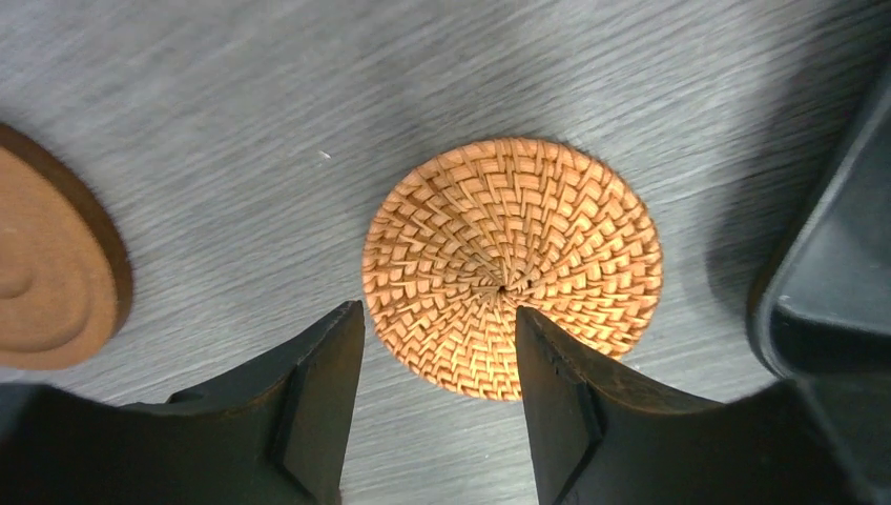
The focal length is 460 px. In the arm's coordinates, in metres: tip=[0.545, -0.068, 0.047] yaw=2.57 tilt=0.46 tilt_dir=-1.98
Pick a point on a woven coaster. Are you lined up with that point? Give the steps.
Woven coaster: at (512, 226)
Going straight down, the gripper lands at: (442, 282)
Error right in the picture ≈ 0.025 m
Error up in the picture ≈ 0.023 m
Picture right, in the arm's axes = (cos(yaw), sin(yaw)) = (cos(2.57), sin(2.57)) = (-0.841, 0.541)
Picture up, in the arm's axes = (-sin(yaw), cos(yaw)) = (-0.541, -0.841)
Move = error right * picture right + error up * picture up = 0.025 * (-0.841, 0.541) + 0.023 * (-0.541, -0.841) = (-0.033, -0.006) m
New position = tip + move = (0.545, -0.068) + (-0.033, -0.006) = (0.512, -0.074) m
Length of the move = sqrt((-0.033)^2 + (-0.006)^2) = 0.034 m
Lined up (within 0.02 m)? 0.034 >= 0.02, so no
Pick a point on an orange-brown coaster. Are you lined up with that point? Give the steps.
Orange-brown coaster: at (66, 276)
Going straight down, the gripper lands at: (442, 282)
Error right in the picture ≈ -0.146 m
Error up in the picture ≈ -0.002 m
Picture right, in the arm's axes = (cos(yaw), sin(yaw)) = (cos(2.57), sin(2.57)) = (-0.841, 0.541)
Picture up, in the arm's axes = (-sin(yaw), cos(yaw)) = (-0.541, -0.841)
Move = error right * picture right + error up * picture up = -0.146 * (-0.841, 0.541) + (-0.002) * (-0.541, -0.841) = (0.124, -0.077) m
New position = tip + move = (0.545, -0.068) + (0.124, -0.077) = (0.669, -0.145) m
Length of the move = sqrt(0.124^2 + (-0.077)^2) = 0.146 m
Lined up (within 0.02 m)? 0.146 >= 0.02, so no
